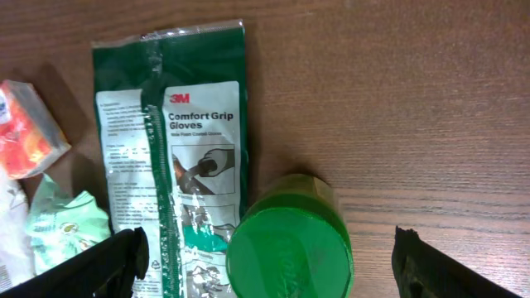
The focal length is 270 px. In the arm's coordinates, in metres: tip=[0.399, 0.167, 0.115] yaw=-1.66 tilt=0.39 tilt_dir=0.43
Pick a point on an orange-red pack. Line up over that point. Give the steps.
Orange-red pack: at (34, 145)
Spot straight below the gripper: (278, 211)
Gap right in the image ≈ -0.221 m
Gap up in the image ≈ 0.024 m
Image right, in the arm's axes = (cos(yaw), sin(yaw)) = (cos(-1.66), sin(-1.66)) = (-0.089, -0.996)
Image up, in the arm's axes = (-sin(yaw), cos(yaw)) = (0.996, -0.089)
Move = gap right * image right + gap up * image up = -0.221 * (-0.089, -0.996) + 0.024 * (0.996, -0.089) = (0.044, 0.218) m
Target = tip + move = (0.399, 0.167) + (0.044, 0.218) = (0.443, 0.385) m
Distance to move = sqrt(0.044^2 + 0.218^2) = 0.222 m
Lined up before the move (within 0.02 m)? 0.222 >= 0.02, so no
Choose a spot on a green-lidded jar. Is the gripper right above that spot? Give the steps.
Green-lidded jar: at (290, 257)
Spot straight below the gripper: (278, 211)
Gap right in the image ≈ 0.006 m
Gap up in the image ≈ -0.024 m
Image right, in the arm's axes = (cos(yaw), sin(yaw)) = (cos(-1.66), sin(-1.66)) = (-0.089, -0.996)
Image up, in the arm's axes = (-sin(yaw), cos(yaw)) = (0.996, -0.089)
Move = gap right * image right + gap up * image up = 0.006 * (-0.089, -0.996) + (-0.024) * (0.996, -0.089) = (-0.024, -0.004) m
Target = tip + move = (0.399, 0.167) + (-0.024, -0.004) = (0.375, 0.163) m
Distance to move = sqrt((-0.024)^2 + (-0.004)^2) = 0.024 m
Lined up (within 0.02 m)? 0.024 >= 0.02, so no
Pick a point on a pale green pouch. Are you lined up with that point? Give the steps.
Pale green pouch: at (67, 223)
Spot straight below the gripper: (278, 211)
Gap right in the image ≈ -0.172 m
Gap up in the image ≈ -0.035 m
Image right, in the arm's axes = (cos(yaw), sin(yaw)) = (cos(-1.66), sin(-1.66)) = (-0.089, -0.996)
Image up, in the arm's axes = (-sin(yaw), cos(yaw)) = (0.996, -0.089)
Move = gap right * image right + gap up * image up = -0.172 * (-0.089, -0.996) + (-0.035) * (0.996, -0.089) = (-0.020, 0.174) m
Target = tip + move = (0.399, 0.167) + (-0.020, 0.174) = (0.379, 0.341) m
Distance to move = sqrt((-0.020)^2 + 0.174^2) = 0.175 m
Lined up (within 0.02 m)? 0.175 >= 0.02, so no
